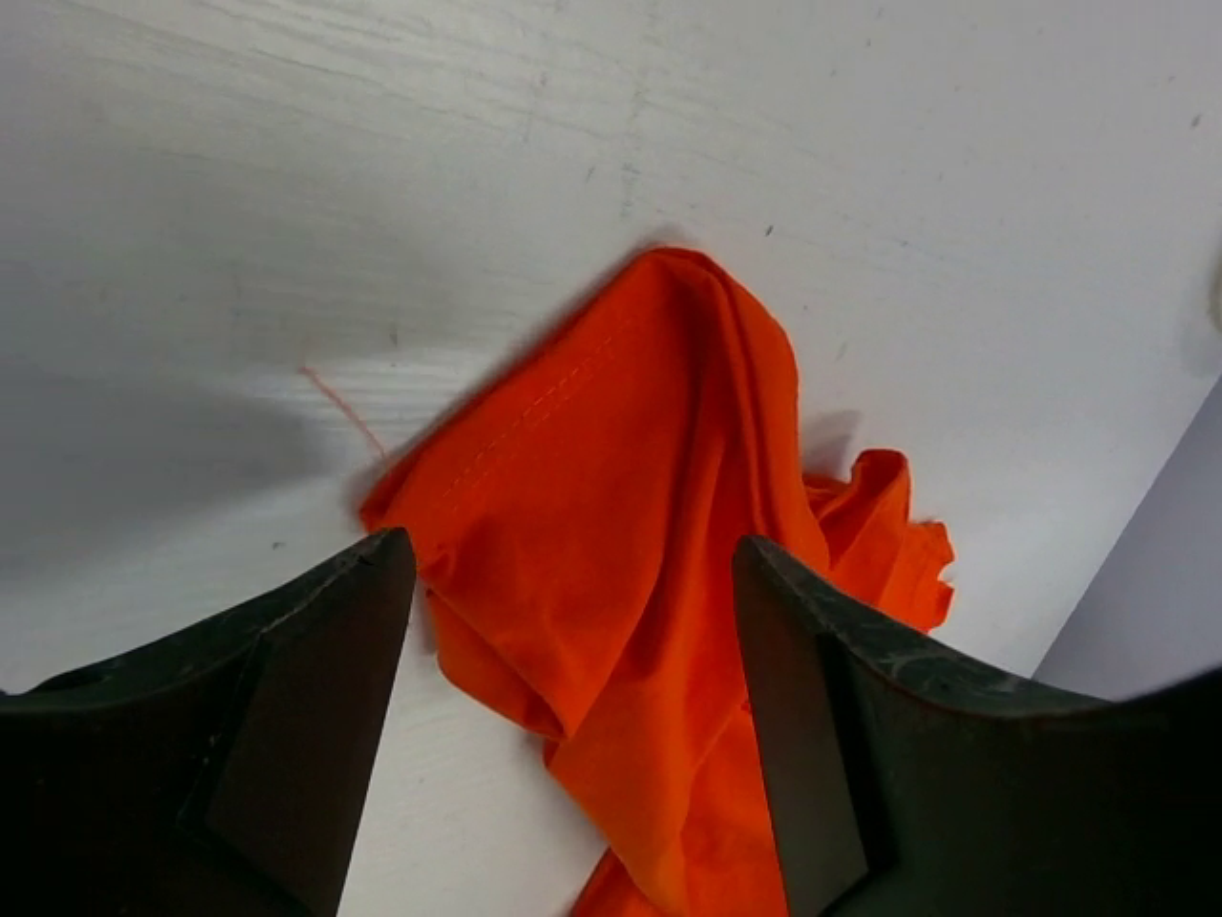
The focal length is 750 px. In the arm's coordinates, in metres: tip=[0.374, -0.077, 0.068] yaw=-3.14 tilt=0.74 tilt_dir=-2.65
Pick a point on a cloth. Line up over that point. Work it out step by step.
Cloth: pixel (575, 511)
Spot straight below the gripper: (467, 466)
Gap right in the image ~ 0.025 m
Gap up in the image ~ -0.019 m
Image right, in the arm's axes = (cos(yaw), sin(yaw)) = (cos(-3.14), sin(-3.14)) = (-1.000, -0.002)
Image up, in the arm's axes = (-sin(yaw), cos(yaw)) = (0.002, -1.000)
Move = gap right * image right + gap up * image up = 0.025 * (-1.000, -0.002) + (-0.019) * (0.002, -1.000) = (-0.025, 0.019) m
Goal = tip + move = (0.374, -0.077) + (-0.025, 0.019) = (0.349, -0.058) m
Length of the move = sqrt((-0.025)**2 + 0.019**2) = 0.031 m
Lined up already (within 0.02 m)? 0.031 >= 0.02, so no
